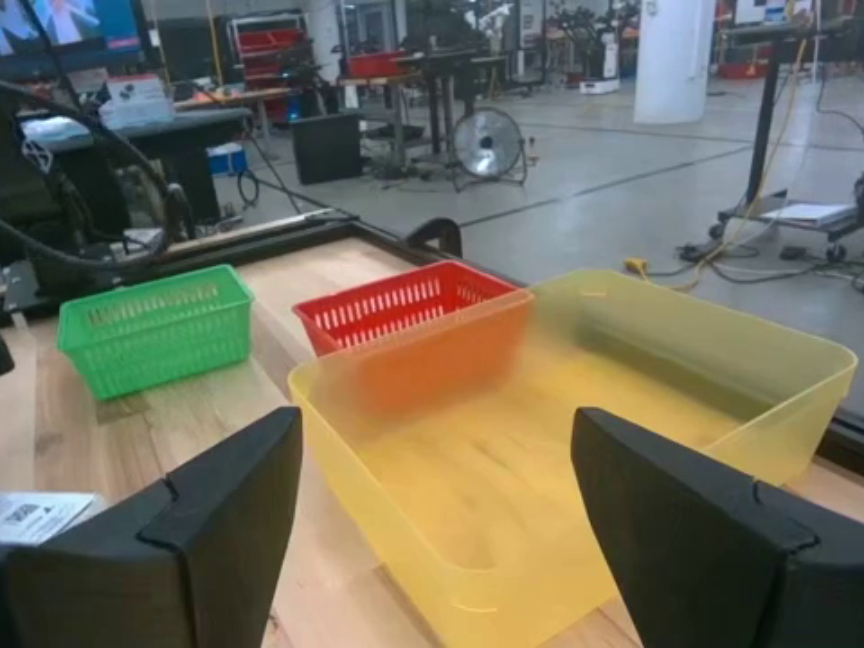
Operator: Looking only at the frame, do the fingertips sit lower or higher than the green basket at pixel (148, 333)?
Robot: Lower
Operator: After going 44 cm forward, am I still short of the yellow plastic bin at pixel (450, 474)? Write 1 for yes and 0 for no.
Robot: 0
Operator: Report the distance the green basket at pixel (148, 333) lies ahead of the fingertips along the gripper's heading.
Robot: Roughly 33.3 cm
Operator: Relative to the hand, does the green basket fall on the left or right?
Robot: Left
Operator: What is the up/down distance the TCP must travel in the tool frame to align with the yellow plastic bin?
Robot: 14.7 cm down
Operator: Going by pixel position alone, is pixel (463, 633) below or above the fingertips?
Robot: Below
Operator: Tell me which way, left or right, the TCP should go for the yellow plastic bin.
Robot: Right
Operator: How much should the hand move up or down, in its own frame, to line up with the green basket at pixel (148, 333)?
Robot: 11.0 cm down
